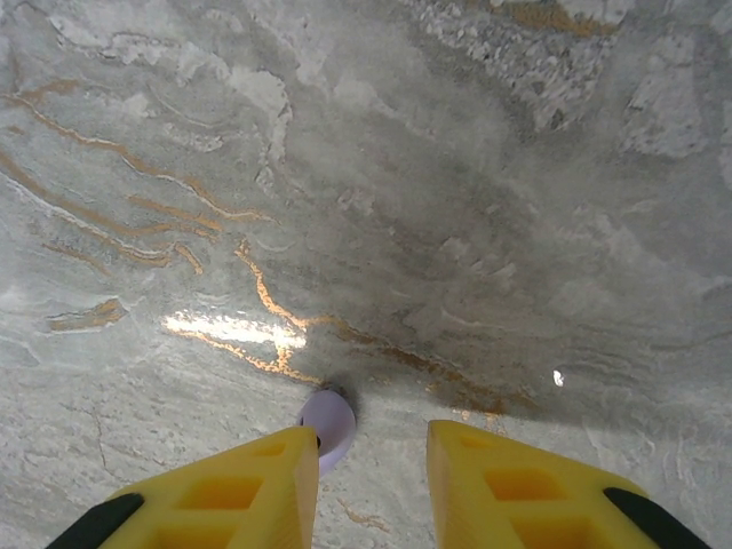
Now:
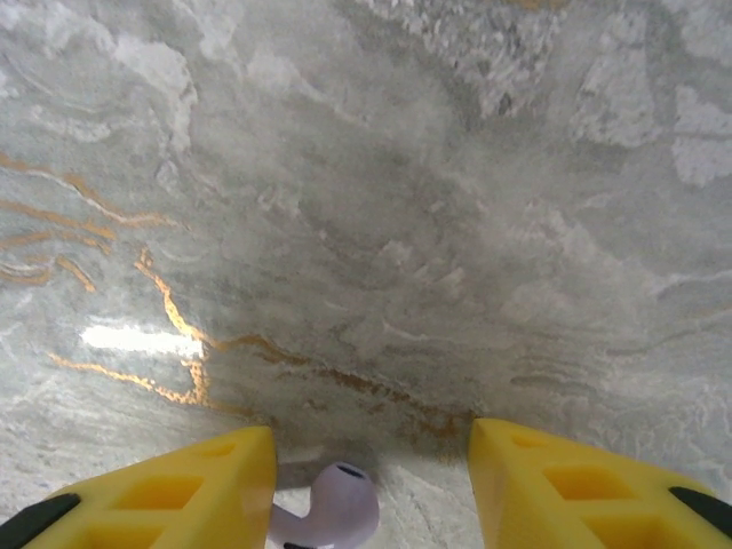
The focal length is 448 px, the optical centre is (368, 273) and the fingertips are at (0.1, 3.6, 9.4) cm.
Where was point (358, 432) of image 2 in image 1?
[415, 406]
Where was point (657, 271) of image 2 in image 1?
[702, 273]
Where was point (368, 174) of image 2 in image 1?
[433, 180]
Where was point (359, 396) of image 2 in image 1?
[418, 374]
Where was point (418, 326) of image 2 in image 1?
[472, 314]
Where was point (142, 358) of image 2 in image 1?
[236, 330]
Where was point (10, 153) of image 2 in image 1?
[146, 161]
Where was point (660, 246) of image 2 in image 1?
[705, 249]
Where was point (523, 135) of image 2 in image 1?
[573, 146]
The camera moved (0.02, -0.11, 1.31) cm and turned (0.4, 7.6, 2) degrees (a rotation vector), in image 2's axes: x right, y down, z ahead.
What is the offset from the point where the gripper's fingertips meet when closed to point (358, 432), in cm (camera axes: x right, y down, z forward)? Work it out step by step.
Same point in image 1: (415, 406)
Lens distortion: small
Without the rotation = (415, 406) rotated by (-0.4, -7.6, -2) degrees = (360, 408)
Shift in y = 408 - 432 = -24 px
Pixels from centre = 408 - 273 = 135 px
Depth = (focal length · move down - pixels from centre · move ahead) / shift = (448 · (-0.11) - 135 · 1.31) / (-24) = (-49.28 - 176.85) / (-24) = -226.13 / (-24) = 9.4 cm
Right of the camera = (x - centre x) · depth / focal length = (358 - 368) · 9.4 / 448 = -0.2 cm
Down from the camera = (y - centre y) · depth / focal length = (432 - 273) · 9.4 / 448 = 3.3 cm
Offset = (right, down, depth) - fingertips = (-0.2, 3.3, 9.4) - (0.1, 3.6, 9.4) = (-0.3, -0.3, 0.0) cm
Between the fingers? yes
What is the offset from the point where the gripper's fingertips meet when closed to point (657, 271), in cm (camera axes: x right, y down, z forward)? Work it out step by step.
Same point in image 1: (702, 273)
Lens distortion: small
Without the rotation = (702, 273) rotated by (-0.4, -7.6, -2) degrees = (617, 266)
Shift in x = 617 - 657 = -40 px
Pixels from centre = 617 - 368 = 249 px
Depth = (focal length · move right - pixels from centre · move ahead) / shift = (448 · 0.02 - 249 · 1.31) / (-40) = (8.96 - 326.19) / (-40) = -317.23 / (-40) = 7.9 cm
Right of the camera = (x - centre x) · depth / focal length = (657 - 368) · 7.9 / 448 = 5.1 cm
Down from the camera = (y - centre y) · depth / focal length = (271 - 273) · 7.9 / 448 = 0.0 cm
Offset = (right, down, depth) - fingertips = (5.1, 0.0, 7.9) - (0.1, 3.6, 9.4) = (5.0, -3.6, -1.5) cm
Between the fingers? no
